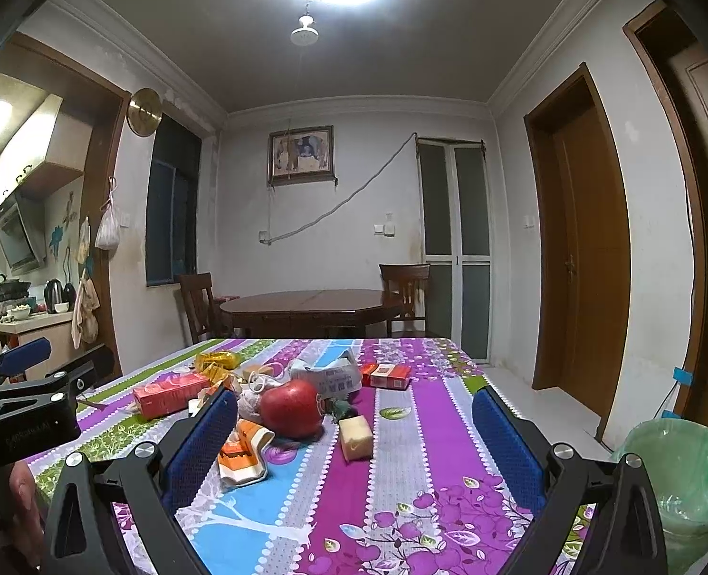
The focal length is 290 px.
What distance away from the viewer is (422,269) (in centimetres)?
239.4

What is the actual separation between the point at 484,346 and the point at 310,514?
273.9cm

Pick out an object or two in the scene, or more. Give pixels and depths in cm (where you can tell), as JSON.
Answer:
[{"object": "apple", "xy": [292, 408], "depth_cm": 31.4}, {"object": "green bag", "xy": [678, 480]}, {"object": "beige block", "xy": [355, 438], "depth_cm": 28.1}, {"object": "carton", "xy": [171, 391], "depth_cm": 36.5}, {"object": "wrapper", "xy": [243, 449], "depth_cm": 28.2}]

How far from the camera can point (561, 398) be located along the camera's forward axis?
5.405 ft

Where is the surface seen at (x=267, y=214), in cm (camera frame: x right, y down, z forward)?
(-77.9, -67.0, 252.8)

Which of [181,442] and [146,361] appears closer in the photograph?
[181,442]

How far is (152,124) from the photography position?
1.43 metres

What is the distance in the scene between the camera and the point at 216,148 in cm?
246.6

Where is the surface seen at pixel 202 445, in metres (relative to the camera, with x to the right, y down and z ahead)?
(-0.050, 0.051, 0.076)

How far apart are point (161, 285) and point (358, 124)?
2.16 meters

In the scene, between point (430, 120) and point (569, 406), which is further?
point (430, 120)

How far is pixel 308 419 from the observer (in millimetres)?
318

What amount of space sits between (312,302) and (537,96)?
7.422ft

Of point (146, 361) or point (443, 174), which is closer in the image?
point (146, 361)

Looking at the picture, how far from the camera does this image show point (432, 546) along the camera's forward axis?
0.486ft

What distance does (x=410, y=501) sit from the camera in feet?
0.68

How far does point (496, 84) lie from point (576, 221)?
1.43 m

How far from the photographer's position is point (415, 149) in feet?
8.00
